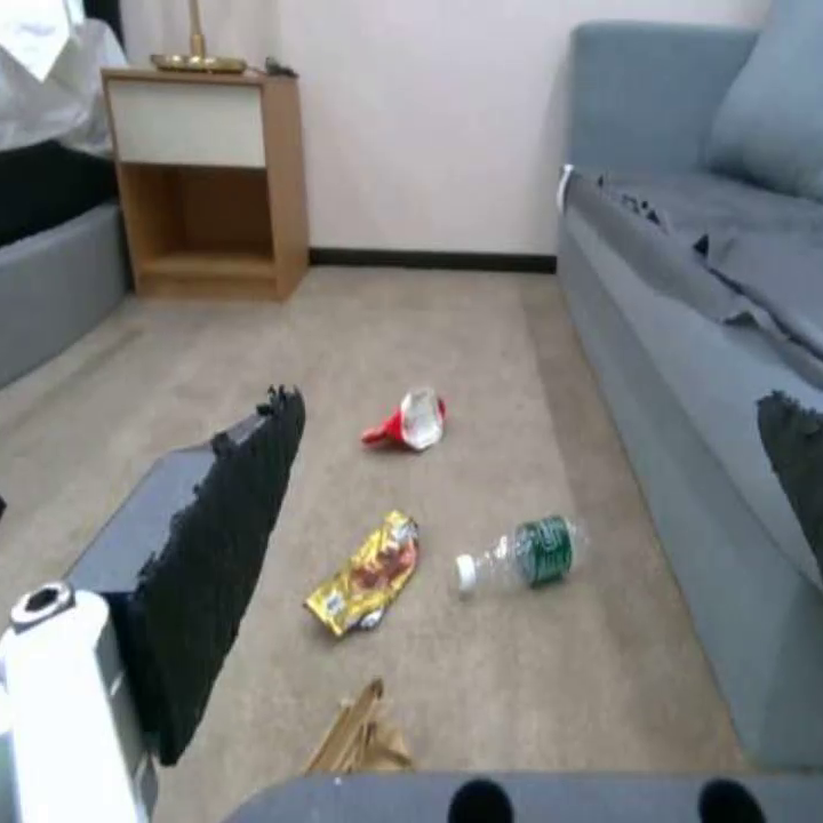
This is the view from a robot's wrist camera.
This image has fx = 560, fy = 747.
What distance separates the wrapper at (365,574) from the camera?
0.716 m
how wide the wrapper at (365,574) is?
0.073 m
